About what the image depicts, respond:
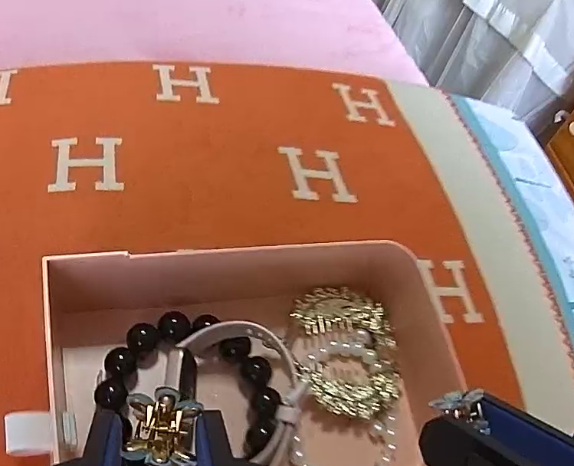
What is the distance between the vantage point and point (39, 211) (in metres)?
0.263

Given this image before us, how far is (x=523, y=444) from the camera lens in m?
0.122

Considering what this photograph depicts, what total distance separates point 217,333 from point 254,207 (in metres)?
0.113

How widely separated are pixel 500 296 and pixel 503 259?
0.134 ft

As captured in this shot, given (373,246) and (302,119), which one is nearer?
(373,246)

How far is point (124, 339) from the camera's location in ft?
0.743

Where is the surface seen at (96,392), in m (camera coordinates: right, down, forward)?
(-0.087, 0.074, 0.198)

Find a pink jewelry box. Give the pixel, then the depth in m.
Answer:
(87,273), 0.203 m

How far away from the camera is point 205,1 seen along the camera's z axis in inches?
30.40

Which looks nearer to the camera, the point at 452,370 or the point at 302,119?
the point at 452,370

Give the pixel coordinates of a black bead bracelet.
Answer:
[268, 405]

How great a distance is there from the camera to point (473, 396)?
0.460 feet

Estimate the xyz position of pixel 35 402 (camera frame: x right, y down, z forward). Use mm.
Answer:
(-121, 83, 197)

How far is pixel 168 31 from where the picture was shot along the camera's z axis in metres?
0.674

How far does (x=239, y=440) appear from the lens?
21.6 centimetres

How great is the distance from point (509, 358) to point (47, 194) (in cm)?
33.8

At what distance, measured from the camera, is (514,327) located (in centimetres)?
33.1

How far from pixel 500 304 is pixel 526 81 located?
1223mm

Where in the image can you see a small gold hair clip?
(161, 427)
